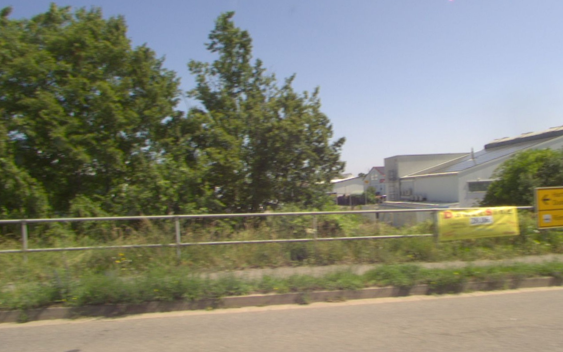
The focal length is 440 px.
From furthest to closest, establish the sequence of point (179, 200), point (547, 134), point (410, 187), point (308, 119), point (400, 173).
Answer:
point (400, 173) → point (410, 187) → point (547, 134) → point (308, 119) → point (179, 200)

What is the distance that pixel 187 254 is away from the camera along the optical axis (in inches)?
379

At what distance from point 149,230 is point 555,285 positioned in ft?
29.3

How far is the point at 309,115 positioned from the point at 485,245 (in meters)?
6.51

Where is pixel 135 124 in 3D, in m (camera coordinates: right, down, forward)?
(-4.72, -1.60, 15.10)

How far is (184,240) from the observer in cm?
992

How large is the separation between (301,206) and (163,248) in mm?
5272

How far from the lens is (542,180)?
22674mm

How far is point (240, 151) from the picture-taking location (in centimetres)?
1200

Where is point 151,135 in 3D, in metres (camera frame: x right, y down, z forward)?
(-3.96, -1.18, 14.15)

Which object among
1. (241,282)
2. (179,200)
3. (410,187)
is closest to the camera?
(241,282)

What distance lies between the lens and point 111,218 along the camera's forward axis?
11927 millimetres

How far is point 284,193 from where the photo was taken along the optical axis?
13364 mm

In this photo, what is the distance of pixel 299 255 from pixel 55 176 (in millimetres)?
6938

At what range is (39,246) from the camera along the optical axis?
10.4 meters

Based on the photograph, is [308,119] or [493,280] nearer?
[493,280]

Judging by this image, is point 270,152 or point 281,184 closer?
point 270,152

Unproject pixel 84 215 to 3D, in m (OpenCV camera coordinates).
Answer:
(-4.95, 0.98, 11.67)

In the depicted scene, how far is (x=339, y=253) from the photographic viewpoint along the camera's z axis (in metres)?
9.85

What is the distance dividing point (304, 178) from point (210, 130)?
430cm

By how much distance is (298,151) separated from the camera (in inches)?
527

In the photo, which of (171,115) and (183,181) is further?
(171,115)

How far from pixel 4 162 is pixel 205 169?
464 cm
